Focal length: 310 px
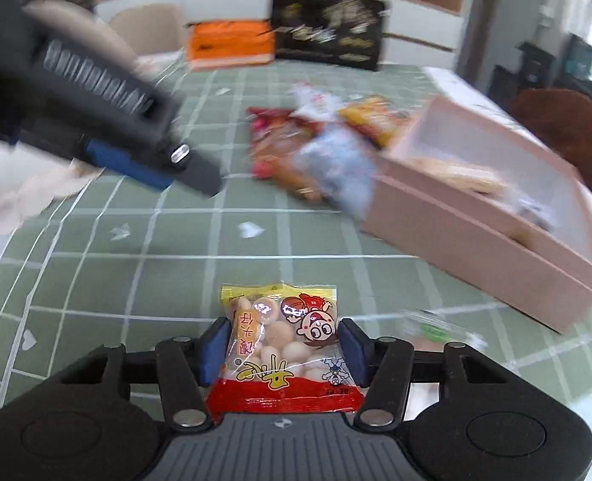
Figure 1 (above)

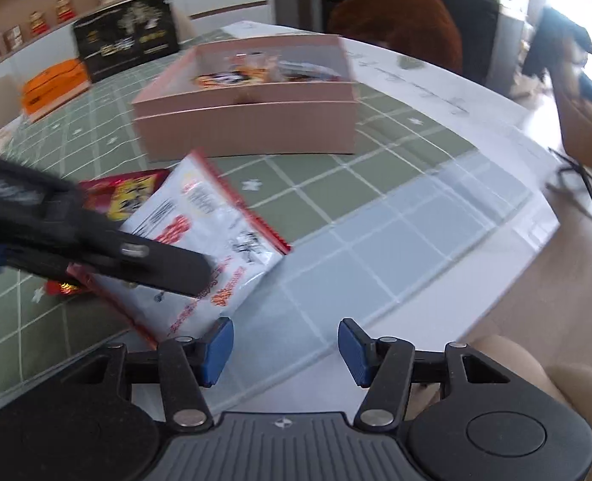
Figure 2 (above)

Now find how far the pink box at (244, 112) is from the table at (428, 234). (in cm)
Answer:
17.3
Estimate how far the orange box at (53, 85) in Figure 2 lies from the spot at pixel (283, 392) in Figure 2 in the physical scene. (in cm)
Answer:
69.7
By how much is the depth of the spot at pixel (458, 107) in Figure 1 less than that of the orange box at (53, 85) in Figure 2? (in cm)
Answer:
13.8
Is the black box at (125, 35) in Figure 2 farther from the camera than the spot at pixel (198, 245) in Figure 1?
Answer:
Yes.
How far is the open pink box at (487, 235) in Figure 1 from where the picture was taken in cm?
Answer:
19.1
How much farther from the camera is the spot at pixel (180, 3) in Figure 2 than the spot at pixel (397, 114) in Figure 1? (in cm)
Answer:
71.1
